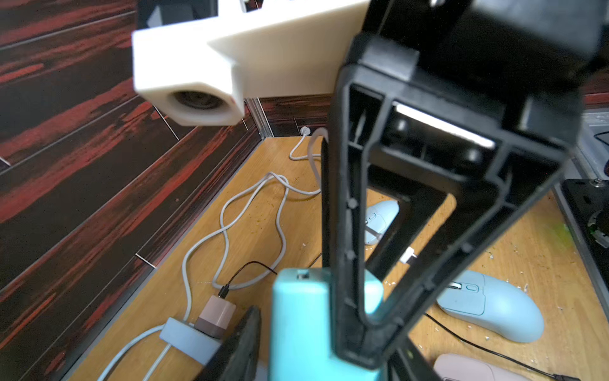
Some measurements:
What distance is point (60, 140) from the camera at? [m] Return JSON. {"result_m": 0.334}
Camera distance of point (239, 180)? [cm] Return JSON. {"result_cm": 60.1}
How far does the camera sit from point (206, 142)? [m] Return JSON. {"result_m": 0.567}
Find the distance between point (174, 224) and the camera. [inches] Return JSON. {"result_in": 19.9}
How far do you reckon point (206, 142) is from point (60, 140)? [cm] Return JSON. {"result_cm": 26.4}
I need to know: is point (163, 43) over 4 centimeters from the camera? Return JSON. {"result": true}
